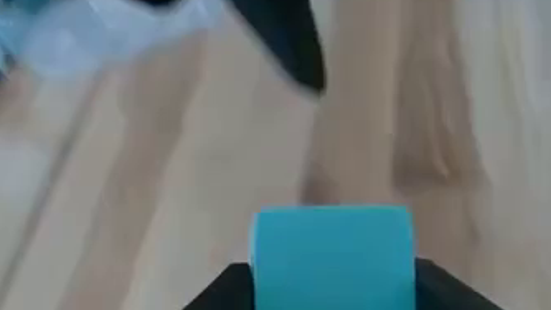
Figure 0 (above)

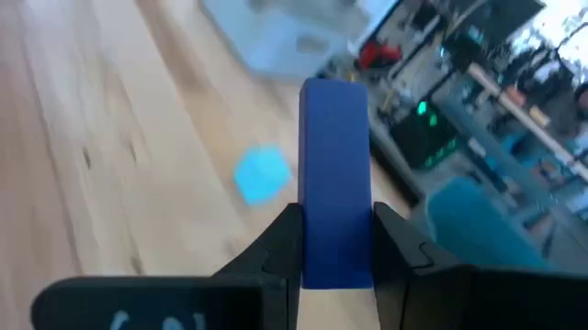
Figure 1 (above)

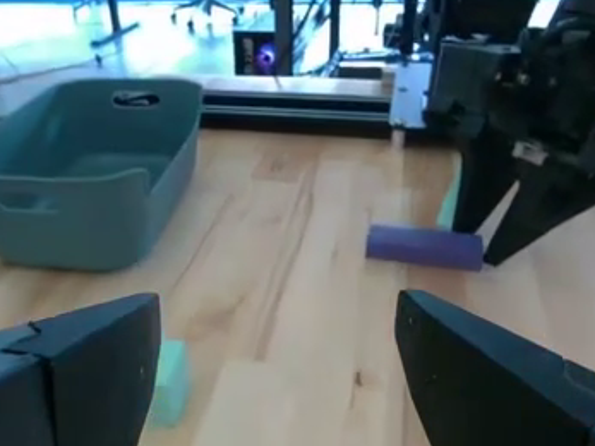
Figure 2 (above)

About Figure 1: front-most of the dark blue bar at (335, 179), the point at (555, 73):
dark blue bar at (335, 179)
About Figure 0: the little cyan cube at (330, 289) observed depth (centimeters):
9.5
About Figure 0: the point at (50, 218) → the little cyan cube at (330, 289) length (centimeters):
27.5
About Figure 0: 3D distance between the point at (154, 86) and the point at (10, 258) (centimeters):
14.3
